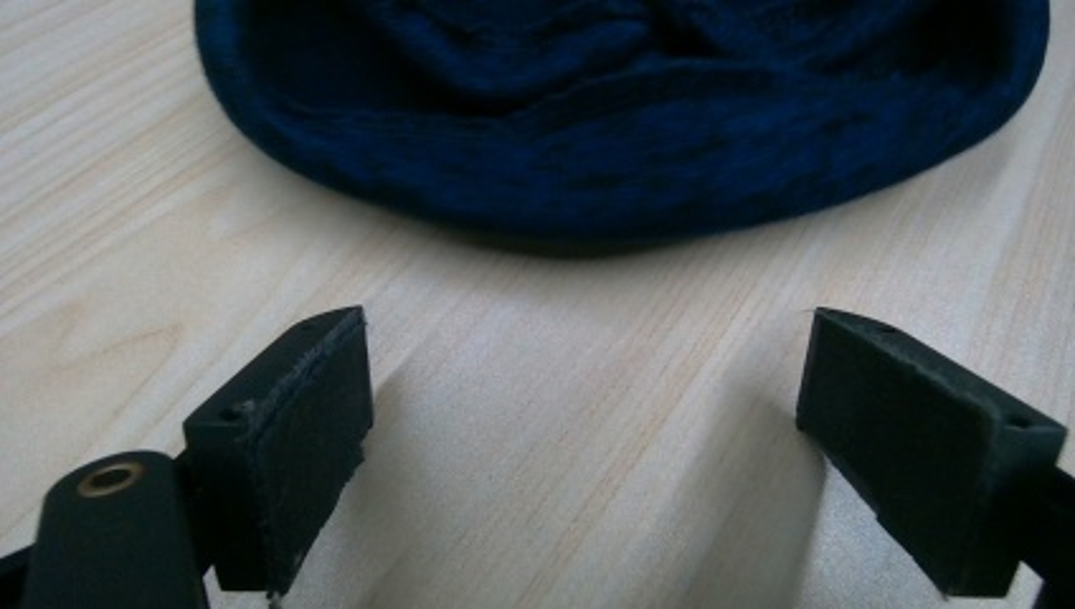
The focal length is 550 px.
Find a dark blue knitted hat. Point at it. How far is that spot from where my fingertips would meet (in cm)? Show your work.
Where the fingertips would meet: pixel (587, 336), depth ≈ 11.2 cm
Dark blue knitted hat: pixel (559, 120), depth ≈ 12.1 cm
Forward = object depth − fingertip depth = 12.1 − 11.2 = 0.9 cm
Right of the fingertips ≈ -0.5 cm
Down from the fingertips ≈ -4.7 cm
Straight-line distance = √(forward² + right² + down²) = √(0.9² + (-0.5)² + (-4.7)²) = 4.8 cm
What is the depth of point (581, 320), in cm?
11.4
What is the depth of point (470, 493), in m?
0.098
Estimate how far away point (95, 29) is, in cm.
15.6
